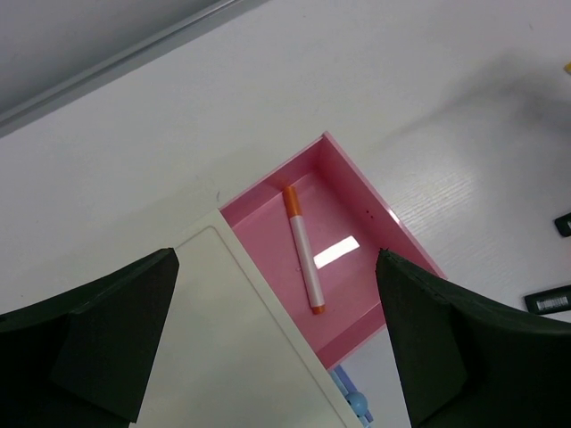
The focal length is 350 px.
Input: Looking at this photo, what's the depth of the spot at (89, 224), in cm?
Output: Estimated at 43.6 centimetres.
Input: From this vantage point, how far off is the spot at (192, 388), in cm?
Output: It's about 24.8 centimetres away.
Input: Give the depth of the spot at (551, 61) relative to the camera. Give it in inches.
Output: 17.9 inches.
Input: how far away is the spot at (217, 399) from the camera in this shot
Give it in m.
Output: It's 0.246 metres away.
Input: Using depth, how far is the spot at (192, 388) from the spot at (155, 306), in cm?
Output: Looks like 15.1 centimetres.
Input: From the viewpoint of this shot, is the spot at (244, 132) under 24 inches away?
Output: yep
